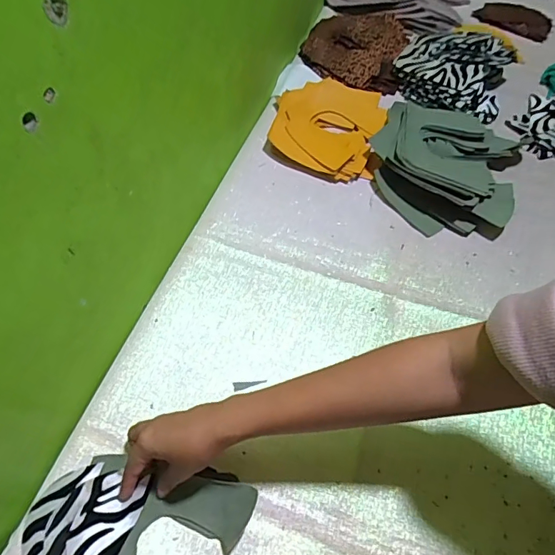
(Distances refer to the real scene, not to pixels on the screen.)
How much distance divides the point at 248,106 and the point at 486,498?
0.55 meters

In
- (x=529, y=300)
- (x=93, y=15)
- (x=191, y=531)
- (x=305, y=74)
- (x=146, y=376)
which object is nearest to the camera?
(x=529, y=300)

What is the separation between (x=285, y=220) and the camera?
0.63m

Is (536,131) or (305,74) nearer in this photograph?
(536,131)

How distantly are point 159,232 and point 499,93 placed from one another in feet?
1.85

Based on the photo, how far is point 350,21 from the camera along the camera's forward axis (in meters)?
0.80

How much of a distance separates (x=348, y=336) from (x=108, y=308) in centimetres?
26.4

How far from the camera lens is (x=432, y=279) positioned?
1.927ft

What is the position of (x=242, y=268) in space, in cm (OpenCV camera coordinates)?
(-4.4, -1.1, 60.1)

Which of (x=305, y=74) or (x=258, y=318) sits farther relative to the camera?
(x=305, y=74)

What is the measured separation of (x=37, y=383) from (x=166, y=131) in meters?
0.28

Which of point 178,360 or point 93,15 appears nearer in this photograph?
point 93,15

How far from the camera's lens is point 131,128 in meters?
0.44

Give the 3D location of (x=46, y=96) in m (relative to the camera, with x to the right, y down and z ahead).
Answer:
(-0.163, -0.128, 0.337)

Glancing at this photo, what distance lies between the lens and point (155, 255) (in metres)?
0.57

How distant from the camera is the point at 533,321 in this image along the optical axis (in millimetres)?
293

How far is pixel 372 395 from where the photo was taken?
375mm

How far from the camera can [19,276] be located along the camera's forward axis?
0.37 metres

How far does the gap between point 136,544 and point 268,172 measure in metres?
0.47

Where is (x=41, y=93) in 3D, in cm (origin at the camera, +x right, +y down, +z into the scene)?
(-16.4, -12.9, 33.2)

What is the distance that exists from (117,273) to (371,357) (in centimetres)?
27.7

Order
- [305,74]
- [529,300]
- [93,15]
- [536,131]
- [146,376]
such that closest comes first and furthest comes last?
1. [529,300]
2. [93,15]
3. [146,376]
4. [536,131]
5. [305,74]

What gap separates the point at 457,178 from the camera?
2.011 feet
